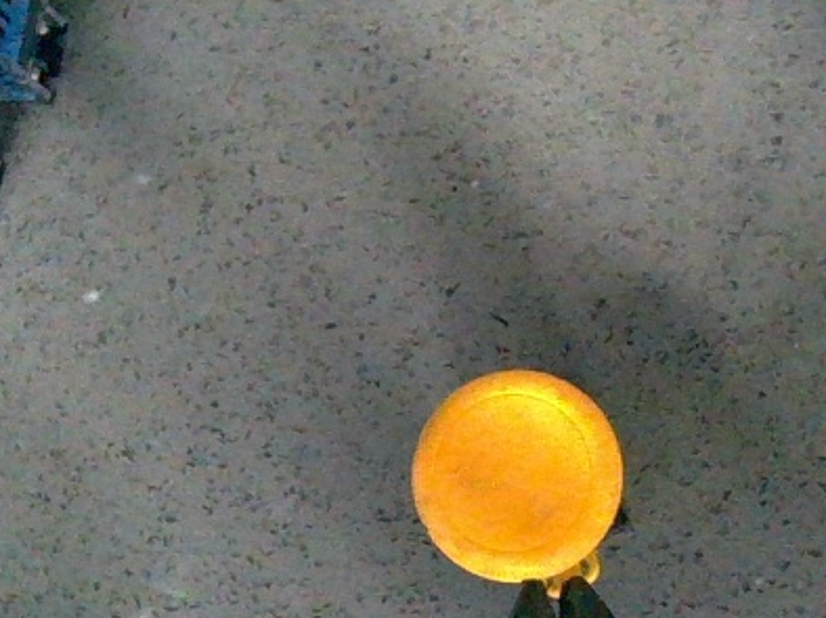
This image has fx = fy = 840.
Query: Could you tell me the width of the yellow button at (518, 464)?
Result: roughly 1.4 in
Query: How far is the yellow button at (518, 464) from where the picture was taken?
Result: roughly 5.5 in
